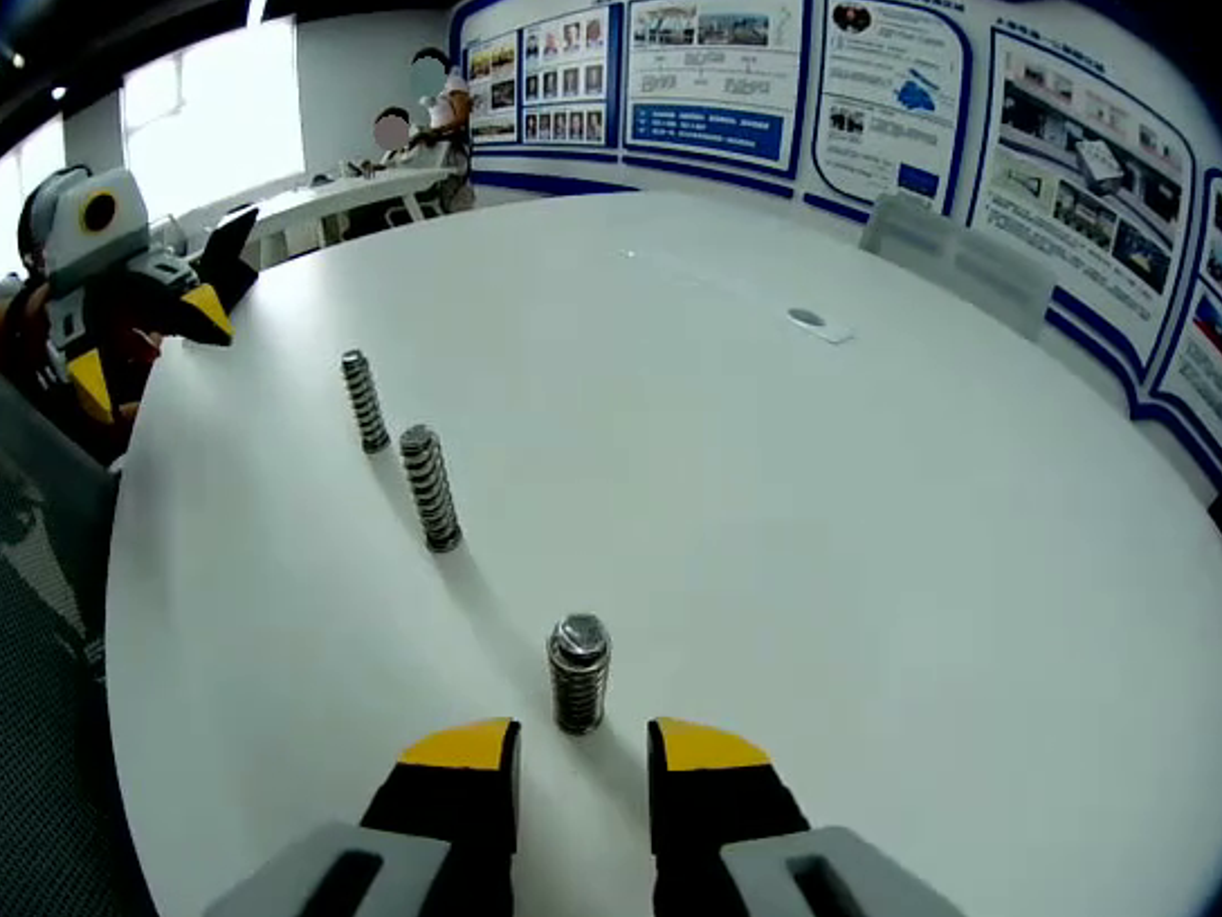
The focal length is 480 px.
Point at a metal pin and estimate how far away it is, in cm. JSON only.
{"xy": [421, 448], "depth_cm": 15.8}
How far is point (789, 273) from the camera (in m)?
0.519
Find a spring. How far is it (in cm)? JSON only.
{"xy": [580, 650], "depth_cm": 10.4}
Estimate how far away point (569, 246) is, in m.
0.539
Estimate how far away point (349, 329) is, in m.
0.365
